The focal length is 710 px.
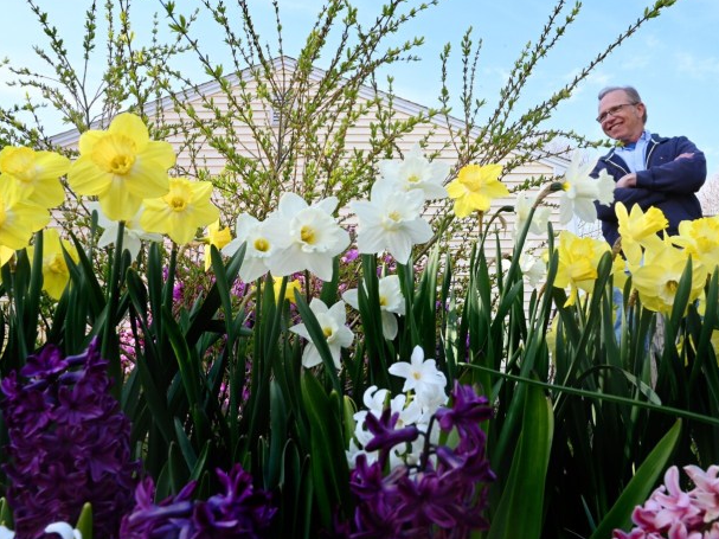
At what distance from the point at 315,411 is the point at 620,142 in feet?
8.77

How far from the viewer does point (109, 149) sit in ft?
3.14

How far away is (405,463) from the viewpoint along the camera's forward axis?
523 mm

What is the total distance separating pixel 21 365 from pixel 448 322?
2.31 ft

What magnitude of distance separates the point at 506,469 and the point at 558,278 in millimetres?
392

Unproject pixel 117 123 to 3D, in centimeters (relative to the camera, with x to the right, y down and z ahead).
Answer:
(-32, -19, 95)

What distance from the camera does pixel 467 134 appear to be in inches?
108

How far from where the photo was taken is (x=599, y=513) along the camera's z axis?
105 cm

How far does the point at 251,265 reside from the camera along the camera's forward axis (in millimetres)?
1062

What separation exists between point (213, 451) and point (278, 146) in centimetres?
200

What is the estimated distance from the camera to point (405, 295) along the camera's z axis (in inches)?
43.6

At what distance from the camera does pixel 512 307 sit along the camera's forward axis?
1245mm

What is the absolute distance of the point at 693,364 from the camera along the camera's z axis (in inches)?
45.0

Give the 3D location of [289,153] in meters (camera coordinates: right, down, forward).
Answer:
(-0.26, -0.44, 2.69)

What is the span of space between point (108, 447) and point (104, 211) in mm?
459

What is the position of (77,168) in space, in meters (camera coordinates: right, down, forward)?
(-0.37, -0.13, 0.95)

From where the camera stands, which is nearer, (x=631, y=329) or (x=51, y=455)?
(x=51, y=455)

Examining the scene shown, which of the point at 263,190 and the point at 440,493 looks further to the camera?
the point at 263,190

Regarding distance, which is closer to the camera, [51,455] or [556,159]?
[51,455]

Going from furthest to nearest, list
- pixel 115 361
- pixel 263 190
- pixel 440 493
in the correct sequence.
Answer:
1. pixel 263 190
2. pixel 115 361
3. pixel 440 493

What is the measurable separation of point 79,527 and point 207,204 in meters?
0.64

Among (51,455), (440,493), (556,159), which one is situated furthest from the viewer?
(556,159)

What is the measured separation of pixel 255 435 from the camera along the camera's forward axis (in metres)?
0.99
